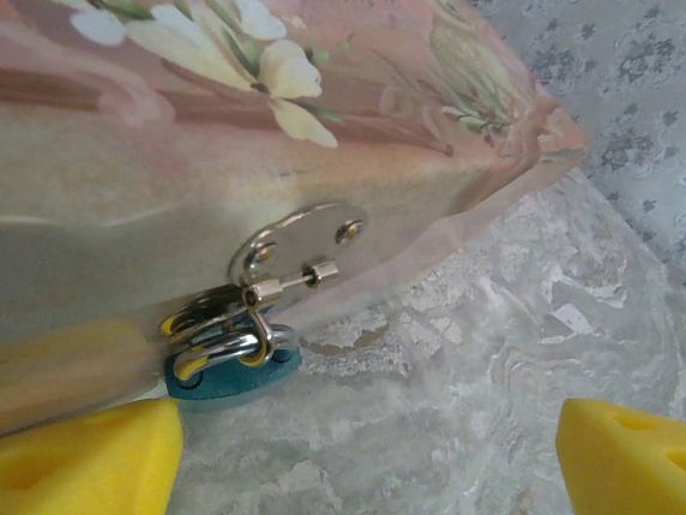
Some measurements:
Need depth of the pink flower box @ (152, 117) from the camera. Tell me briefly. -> 5.2 centimetres.
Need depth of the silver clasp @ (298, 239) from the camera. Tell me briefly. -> 6.9 centimetres.
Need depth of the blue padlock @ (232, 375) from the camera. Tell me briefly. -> 9.7 centimetres.
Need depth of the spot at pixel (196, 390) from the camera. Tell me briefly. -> 9.3 centimetres.
